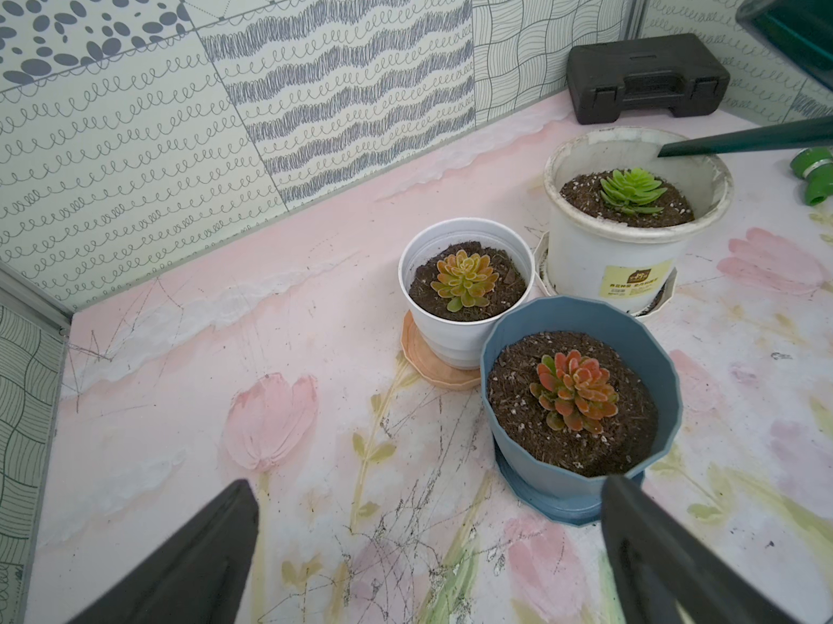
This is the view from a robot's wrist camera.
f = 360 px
If I'm the end effector, what's the offset to the green succulent at [631, 190] from my fingertips?
[1] 21 cm to the right; 1 cm up; 31 cm forward
[2] 21 cm to the left; 1 cm up; 31 cm forward
1
remaining end effector advance to the large white pot at [601, 248]?
[1] 26 cm
[2] 16 cm
1
how much left or right till im lined up with the large white pot at [601, 248]
[1] 16 cm to the left
[2] 16 cm to the right
2
